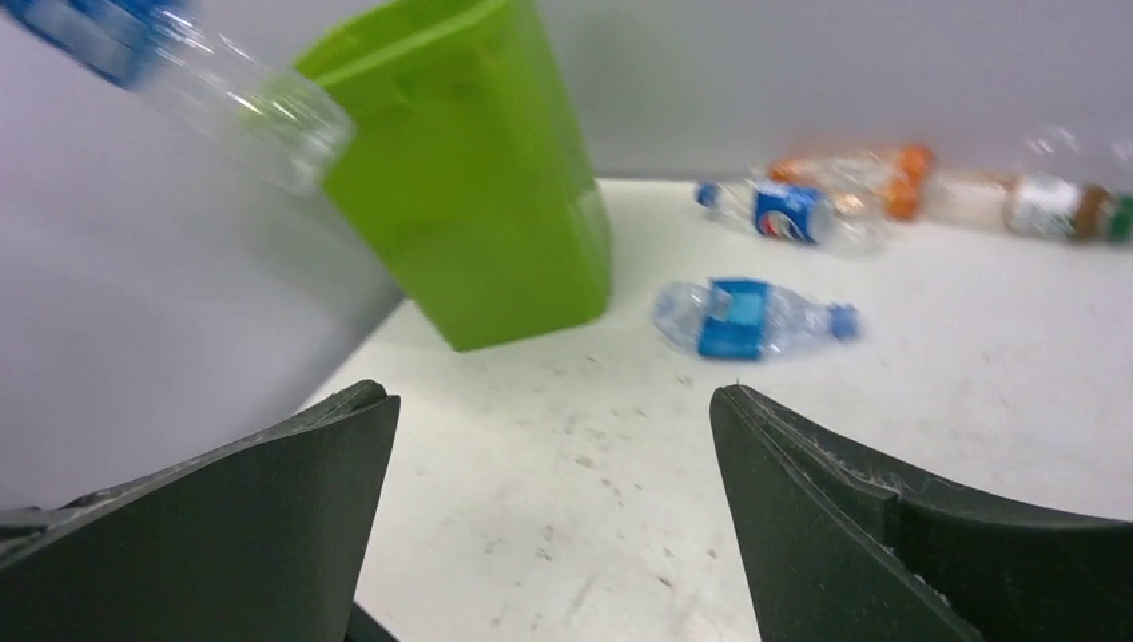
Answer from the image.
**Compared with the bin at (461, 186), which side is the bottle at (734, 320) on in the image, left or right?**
right

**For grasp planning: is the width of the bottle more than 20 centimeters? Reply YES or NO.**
NO

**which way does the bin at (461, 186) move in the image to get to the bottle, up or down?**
down

